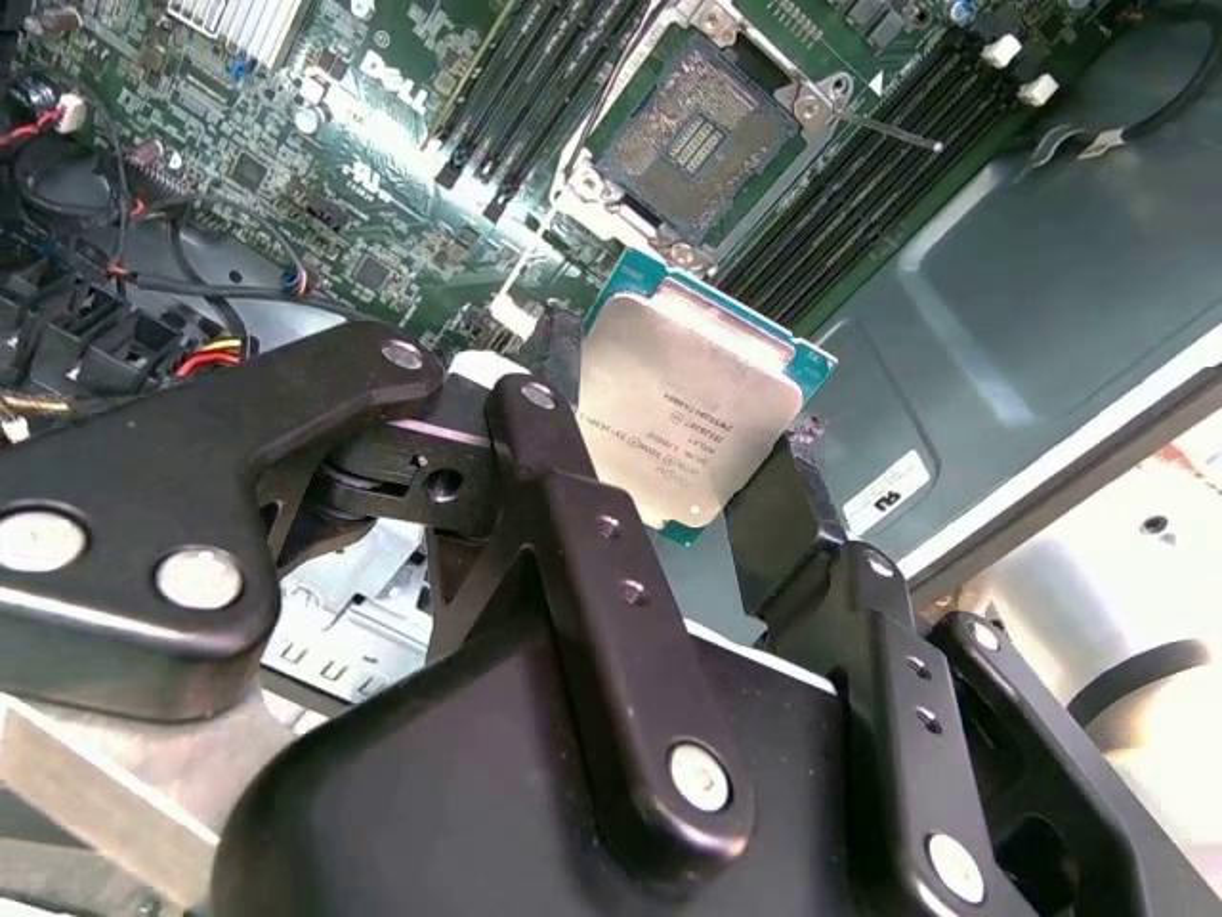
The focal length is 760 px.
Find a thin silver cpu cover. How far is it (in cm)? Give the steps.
Location: (694, 383)
Edges: (583, 351), (767, 456)
Size in the image = √((767 - 583)² + (456 - 351)²) = 212 px
True size ≈ 4.2 cm
Distance from the camera = focal length × true size / size in the image = 760 × 4.2 / 212 = 15.1 cm
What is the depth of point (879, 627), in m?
0.099
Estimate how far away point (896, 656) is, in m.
0.093
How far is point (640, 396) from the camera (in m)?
0.145
